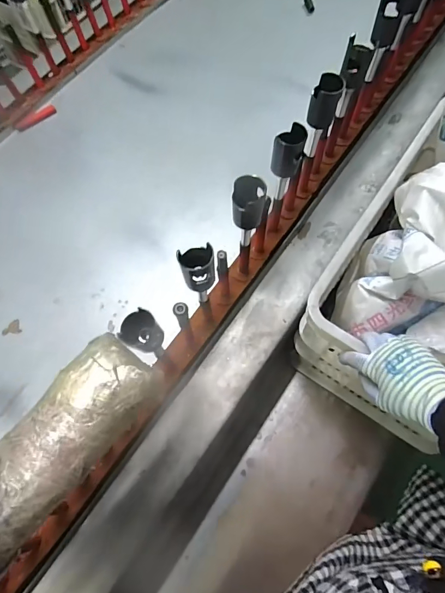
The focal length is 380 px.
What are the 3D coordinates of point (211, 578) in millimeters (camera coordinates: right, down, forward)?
(-20, 519, 704)

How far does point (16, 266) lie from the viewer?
0.745 m

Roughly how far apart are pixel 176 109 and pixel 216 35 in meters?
0.279

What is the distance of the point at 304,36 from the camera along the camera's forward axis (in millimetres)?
991

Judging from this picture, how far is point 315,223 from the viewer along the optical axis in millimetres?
766

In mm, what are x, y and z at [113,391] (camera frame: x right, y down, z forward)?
(-94, 81, 328)

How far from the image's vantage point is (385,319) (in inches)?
25.55

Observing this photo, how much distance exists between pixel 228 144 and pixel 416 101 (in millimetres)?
469

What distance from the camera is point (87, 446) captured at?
1.035 ft

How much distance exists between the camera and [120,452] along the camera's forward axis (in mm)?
582

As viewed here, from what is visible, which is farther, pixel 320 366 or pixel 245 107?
pixel 245 107

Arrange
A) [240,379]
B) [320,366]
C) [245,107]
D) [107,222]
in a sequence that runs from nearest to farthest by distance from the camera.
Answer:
[240,379] < [320,366] < [107,222] < [245,107]

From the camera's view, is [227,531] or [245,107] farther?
[245,107]

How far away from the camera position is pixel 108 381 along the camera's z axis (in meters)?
0.330

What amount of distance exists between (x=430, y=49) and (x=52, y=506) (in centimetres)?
126.4

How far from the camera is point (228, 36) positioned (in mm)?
1018

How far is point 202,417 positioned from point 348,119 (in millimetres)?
649

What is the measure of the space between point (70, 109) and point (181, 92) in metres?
0.273

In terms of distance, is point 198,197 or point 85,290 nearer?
point 85,290

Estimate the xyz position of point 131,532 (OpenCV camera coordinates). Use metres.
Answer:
(-0.133, 0.347, 0.560)

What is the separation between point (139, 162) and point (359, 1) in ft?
2.589

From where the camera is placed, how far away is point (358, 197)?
2.605 ft

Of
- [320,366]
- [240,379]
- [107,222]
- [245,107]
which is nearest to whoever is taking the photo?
[240,379]
